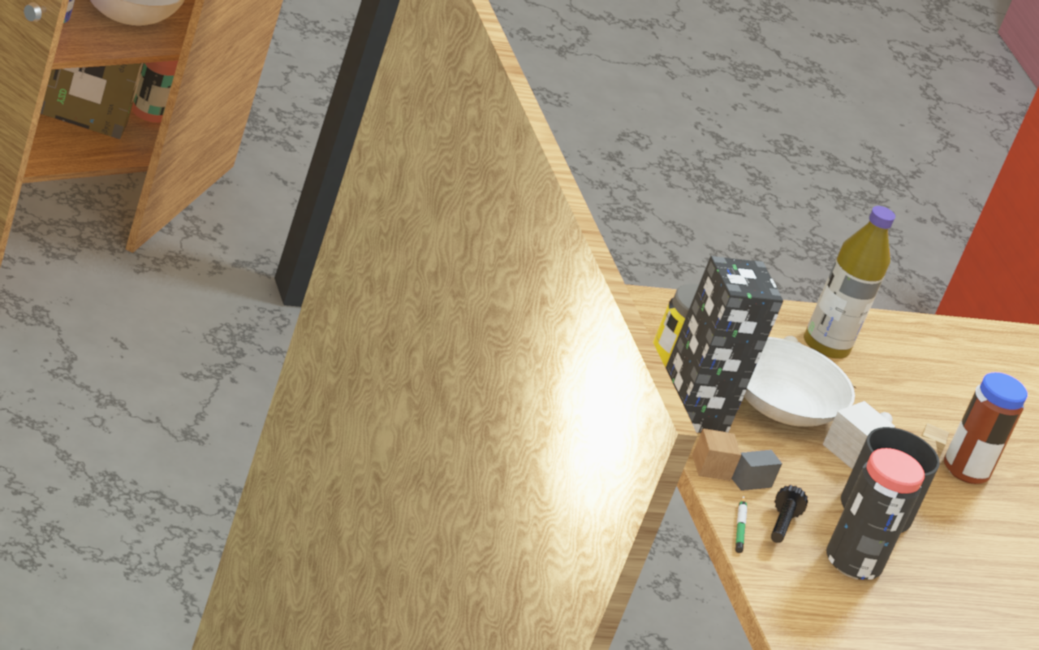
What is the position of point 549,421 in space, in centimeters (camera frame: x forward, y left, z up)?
(315.4, -3.0, -9.6)

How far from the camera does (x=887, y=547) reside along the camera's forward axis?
3598 mm

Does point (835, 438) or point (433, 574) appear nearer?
point (433, 574)

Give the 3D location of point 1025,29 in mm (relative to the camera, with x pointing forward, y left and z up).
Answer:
(6722, -1072, 625)

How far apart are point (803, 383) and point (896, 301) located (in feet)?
6.184

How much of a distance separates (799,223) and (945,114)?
0.688m

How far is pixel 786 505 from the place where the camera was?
11.995 feet

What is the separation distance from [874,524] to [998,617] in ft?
0.657

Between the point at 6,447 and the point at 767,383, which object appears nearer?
the point at 767,383

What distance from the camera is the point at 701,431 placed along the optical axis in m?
3.709

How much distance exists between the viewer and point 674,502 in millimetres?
5037

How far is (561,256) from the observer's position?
316.3cm

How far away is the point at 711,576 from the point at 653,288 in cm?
100.4

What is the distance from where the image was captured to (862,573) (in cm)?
361.1

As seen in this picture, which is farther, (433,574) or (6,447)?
(6,447)

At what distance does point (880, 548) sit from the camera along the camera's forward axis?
359.4cm

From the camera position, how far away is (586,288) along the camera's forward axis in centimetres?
309.8
